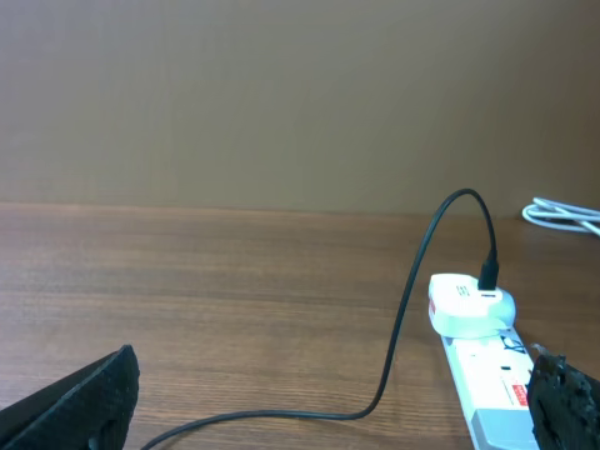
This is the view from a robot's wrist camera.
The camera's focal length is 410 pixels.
closest to cam between the point at (65, 313) and the point at (226, 169)?
Answer: point at (65, 313)
Need the closer of the point at (571, 96) and the point at (146, 316) to the camera.
Answer: point at (146, 316)
Please report the distance between the lens and the point at (438, 356). Give it in inches.
Answer: 13.9
Tell me the distance from the viewpoint to the point at (375, 20). Give it in inches.
Answer: 20.5
Check whether the distance from the camera to the point at (384, 119) is below 34 in.
Answer: yes
